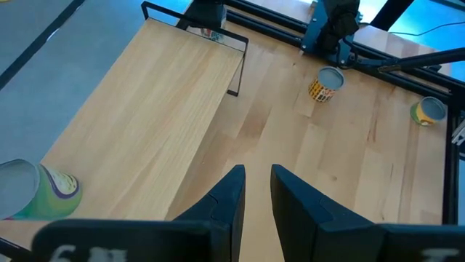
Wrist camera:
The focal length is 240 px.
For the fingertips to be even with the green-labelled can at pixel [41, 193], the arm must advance 11.1 centimetres.
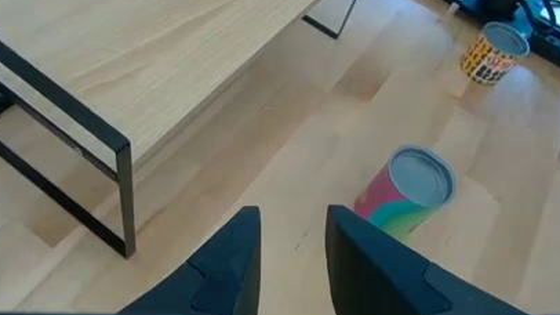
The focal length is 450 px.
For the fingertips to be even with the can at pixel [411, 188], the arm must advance 26.3 centimetres.
